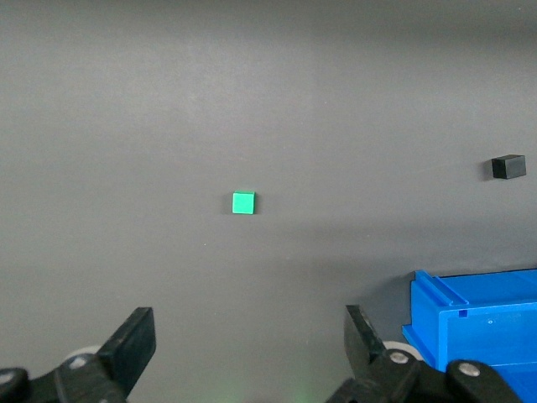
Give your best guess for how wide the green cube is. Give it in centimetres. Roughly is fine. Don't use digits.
four centimetres
